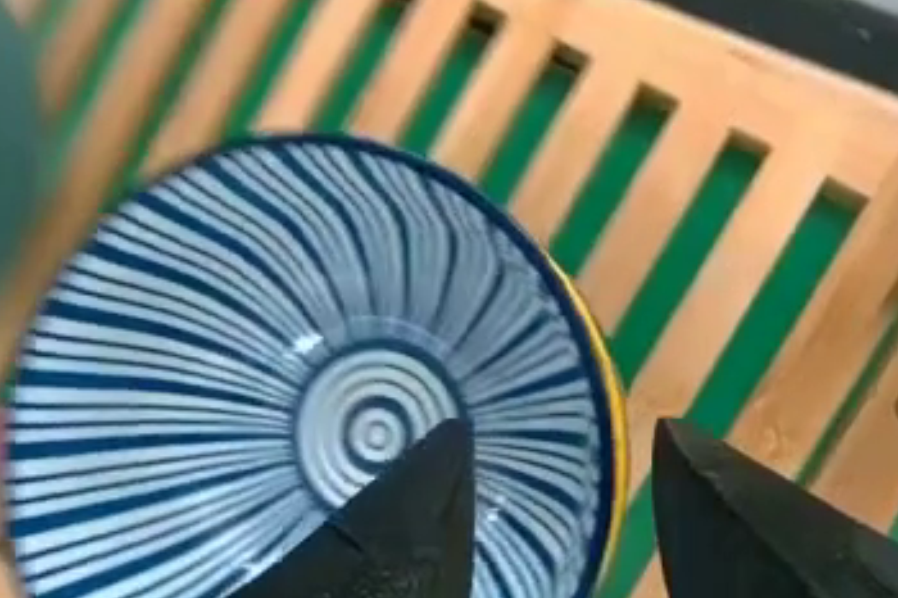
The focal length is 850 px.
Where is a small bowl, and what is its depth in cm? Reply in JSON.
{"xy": [306, 304], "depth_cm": 18.4}
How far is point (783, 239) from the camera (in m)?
0.217
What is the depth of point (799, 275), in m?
0.226
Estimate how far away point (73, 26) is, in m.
0.273
